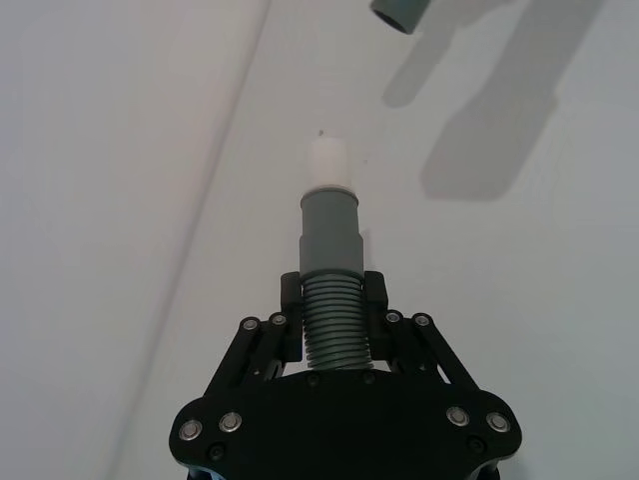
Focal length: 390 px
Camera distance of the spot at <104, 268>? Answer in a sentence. The depth is 0.370 m.
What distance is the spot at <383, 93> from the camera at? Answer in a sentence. It's roughly 0.264 m from the lens.
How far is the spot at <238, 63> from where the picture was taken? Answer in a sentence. The spot at <238, 63> sits about 0.383 m away.
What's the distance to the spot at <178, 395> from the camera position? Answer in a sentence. Its depth is about 0.280 m.
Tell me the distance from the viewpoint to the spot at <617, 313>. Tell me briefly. Depth: 0.151 m.
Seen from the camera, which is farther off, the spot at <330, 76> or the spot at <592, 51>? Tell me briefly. The spot at <330, 76>, I'd say.
